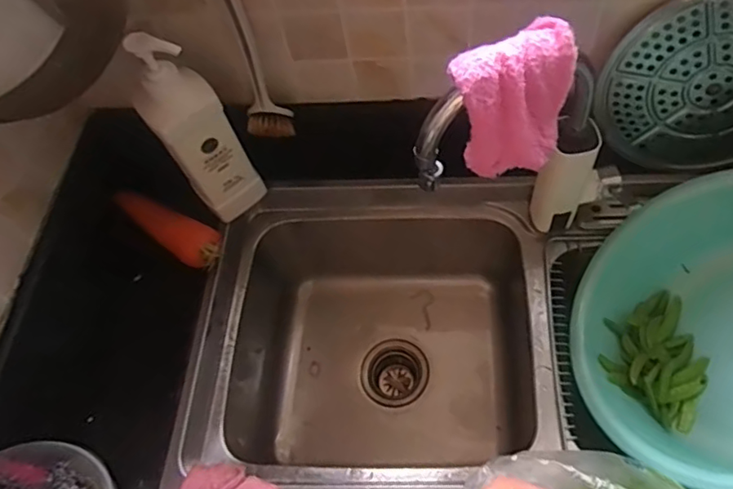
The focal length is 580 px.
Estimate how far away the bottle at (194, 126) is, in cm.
70.8
